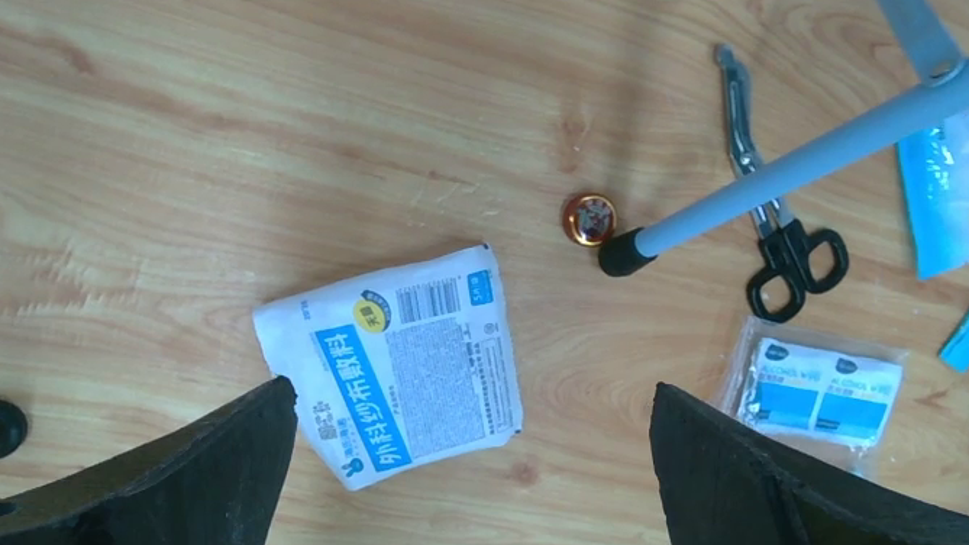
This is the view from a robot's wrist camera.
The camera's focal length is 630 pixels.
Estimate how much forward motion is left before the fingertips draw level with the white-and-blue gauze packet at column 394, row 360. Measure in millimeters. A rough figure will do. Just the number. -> 83
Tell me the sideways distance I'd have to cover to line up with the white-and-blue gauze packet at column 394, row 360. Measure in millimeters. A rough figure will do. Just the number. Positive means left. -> 35
